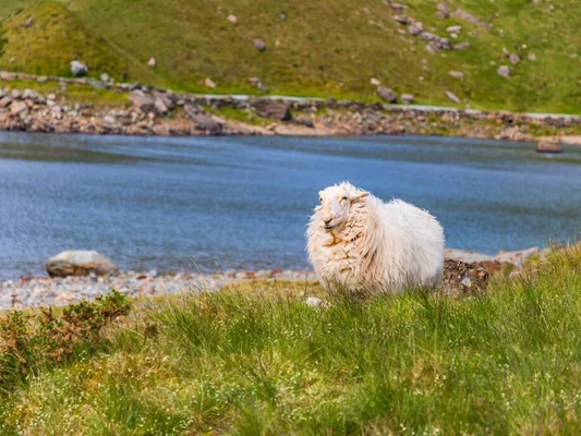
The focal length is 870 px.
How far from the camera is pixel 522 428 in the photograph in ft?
18.7

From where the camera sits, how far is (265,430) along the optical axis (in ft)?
20.5

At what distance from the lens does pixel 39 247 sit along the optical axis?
32343 millimetres

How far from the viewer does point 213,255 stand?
32.9 meters

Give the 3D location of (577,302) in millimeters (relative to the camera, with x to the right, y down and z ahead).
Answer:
(2834, 835, 8637)

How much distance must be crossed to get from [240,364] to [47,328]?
2373mm

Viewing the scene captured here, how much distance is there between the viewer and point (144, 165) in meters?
62.7

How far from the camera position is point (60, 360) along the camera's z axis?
8.58 meters

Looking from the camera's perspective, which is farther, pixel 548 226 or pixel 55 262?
pixel 548 226

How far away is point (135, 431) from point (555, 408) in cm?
318

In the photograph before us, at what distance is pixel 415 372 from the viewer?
22.5 ft

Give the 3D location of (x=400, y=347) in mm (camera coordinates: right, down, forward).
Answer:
(936, 1098, 7417)

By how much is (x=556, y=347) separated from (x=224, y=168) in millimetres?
57046

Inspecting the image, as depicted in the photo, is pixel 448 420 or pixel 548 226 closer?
pixel 448 420

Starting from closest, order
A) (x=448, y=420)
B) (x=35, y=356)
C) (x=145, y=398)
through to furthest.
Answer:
(x=448, y=420), (x=145, y=398), (x=35, y=356)

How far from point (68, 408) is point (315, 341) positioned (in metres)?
2.29

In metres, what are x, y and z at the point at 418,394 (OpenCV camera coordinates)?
(0.95, 1.31, 6.49)

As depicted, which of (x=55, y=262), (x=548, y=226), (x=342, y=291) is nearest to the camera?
(x=342, y=291)

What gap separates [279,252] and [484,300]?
993 inches

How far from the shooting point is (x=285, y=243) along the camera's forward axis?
36.5 meters

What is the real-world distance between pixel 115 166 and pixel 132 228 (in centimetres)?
2365

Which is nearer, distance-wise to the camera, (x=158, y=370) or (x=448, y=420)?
(x=448, y=420)

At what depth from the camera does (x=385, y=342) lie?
7.56 meters
